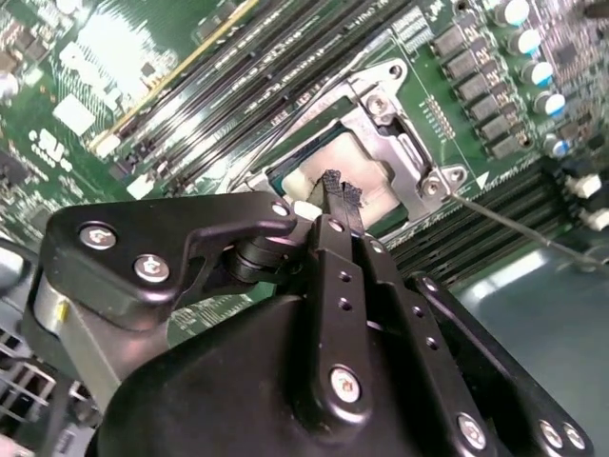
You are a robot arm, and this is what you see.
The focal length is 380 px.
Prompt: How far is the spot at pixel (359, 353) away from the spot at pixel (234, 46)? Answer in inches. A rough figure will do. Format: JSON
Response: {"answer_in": 5}

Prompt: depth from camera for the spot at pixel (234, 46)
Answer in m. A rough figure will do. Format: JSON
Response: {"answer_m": 0.14}

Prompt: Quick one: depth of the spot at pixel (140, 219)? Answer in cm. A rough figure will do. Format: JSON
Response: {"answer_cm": 8}

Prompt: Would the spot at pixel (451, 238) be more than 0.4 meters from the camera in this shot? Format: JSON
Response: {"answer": false}

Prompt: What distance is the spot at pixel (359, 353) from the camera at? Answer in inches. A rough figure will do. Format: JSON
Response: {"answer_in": 3}

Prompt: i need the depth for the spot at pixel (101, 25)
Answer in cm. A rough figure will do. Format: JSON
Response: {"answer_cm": 14}

